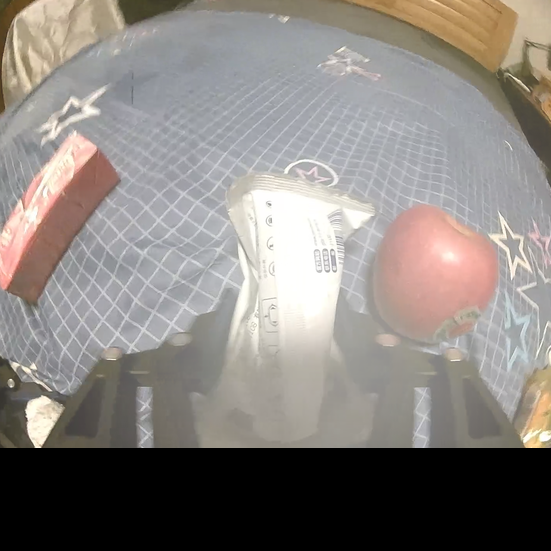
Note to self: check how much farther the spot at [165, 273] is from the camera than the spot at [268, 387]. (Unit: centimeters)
6.2 centimetres
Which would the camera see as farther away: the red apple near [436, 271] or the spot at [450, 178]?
the spot at [450, 178]
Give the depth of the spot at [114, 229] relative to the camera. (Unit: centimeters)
15.9 centimetres
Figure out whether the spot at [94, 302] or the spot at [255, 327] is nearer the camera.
the spot at [255, 327]
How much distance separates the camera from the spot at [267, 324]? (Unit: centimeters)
9.2 centimetres
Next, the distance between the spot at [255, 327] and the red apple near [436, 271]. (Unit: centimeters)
8.8 centimetres
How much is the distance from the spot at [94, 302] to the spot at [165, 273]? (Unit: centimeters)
6.4 centimetres
